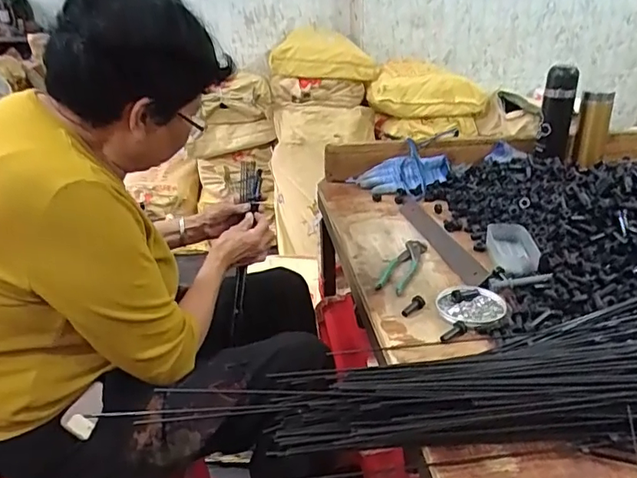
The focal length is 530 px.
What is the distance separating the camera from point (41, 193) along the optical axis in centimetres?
59.6

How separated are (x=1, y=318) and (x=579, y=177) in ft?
3.139

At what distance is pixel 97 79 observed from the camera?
682mm

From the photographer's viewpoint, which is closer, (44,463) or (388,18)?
(44,463)

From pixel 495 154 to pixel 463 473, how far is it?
0.804 m

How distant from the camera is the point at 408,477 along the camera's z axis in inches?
36.49

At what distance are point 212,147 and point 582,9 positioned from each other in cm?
173.9

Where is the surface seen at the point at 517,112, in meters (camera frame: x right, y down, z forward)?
(0.742, -0.470, 1.986)

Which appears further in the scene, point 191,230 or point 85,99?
point 191,230

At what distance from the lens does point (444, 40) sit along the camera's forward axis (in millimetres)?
2473

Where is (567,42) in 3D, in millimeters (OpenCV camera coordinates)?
(1178, -928, 2521)

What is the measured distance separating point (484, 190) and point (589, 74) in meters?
1.885

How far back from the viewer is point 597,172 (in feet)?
3.340

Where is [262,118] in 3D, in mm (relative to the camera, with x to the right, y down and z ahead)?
(-224, -483, 2145)

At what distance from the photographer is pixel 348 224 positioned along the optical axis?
0.972 m

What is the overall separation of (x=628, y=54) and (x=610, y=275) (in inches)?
85.59

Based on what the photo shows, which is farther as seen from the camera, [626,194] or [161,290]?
[626,194]

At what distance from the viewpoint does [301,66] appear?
222.8 centimetres

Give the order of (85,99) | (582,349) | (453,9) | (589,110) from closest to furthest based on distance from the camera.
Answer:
(582,349) < (85,99) < (589,110) < (453,9)

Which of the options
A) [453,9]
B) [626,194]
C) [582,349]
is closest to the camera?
[582,349]

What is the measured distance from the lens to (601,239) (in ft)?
2.758

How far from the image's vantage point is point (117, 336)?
0.691 meters

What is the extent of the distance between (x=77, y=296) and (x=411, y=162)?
2.365 feet
